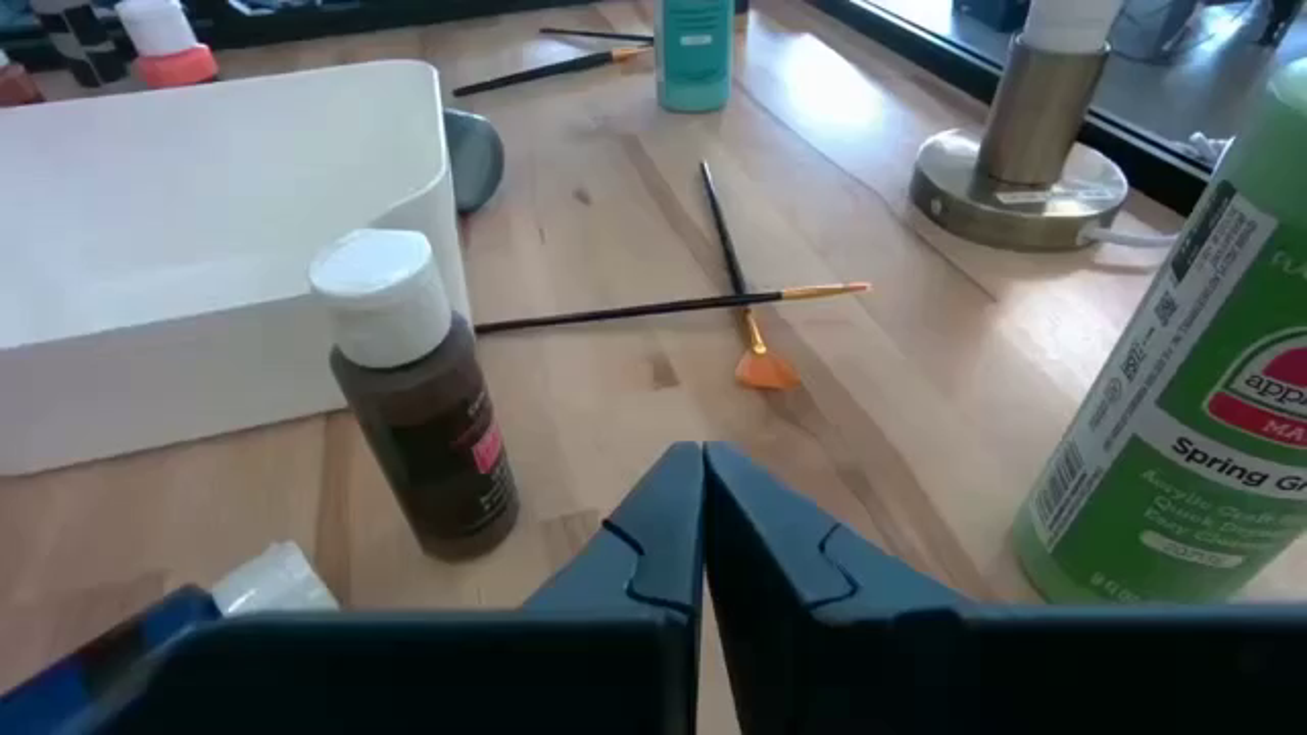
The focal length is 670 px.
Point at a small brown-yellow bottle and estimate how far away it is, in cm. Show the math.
Position in the image: (405, 368)
Edge pixels: (358, 422), (477, 362)
Apparent span = √((477 − 358)² + (422 − 362)²) = 133 px
True span ≈ 3.2 cm
Depth = focal length × true span ÷ apparent span = 670 × 3.2 ÷ 133 = 16.1 cm
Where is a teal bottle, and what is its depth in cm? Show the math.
Position in the image: (691, 33)
Edge pixels: (658, 56), (730, 56)
Apparent span = 730 − 658 = 72 px
True span ≈ 4.4 cm
Depth = focal length × true span ÷ apparent span = 670 × 4.4 ÷ 72 = 40.9 cm
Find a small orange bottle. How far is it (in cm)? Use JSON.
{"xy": [174, 60], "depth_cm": 32.7}
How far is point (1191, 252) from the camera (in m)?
0.13
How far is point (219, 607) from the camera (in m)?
0.16
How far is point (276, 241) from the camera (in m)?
0.32
